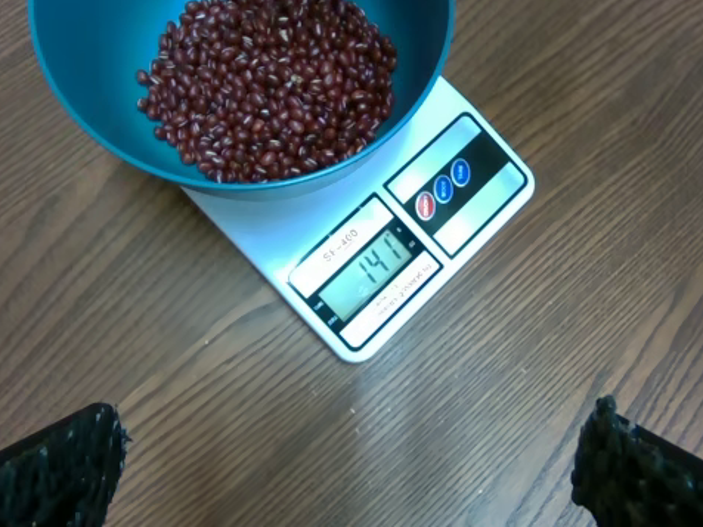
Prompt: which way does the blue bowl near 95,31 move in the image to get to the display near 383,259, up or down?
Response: Down.

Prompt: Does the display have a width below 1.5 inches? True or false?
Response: True.

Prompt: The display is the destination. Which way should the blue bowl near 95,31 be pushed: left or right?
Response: Right.

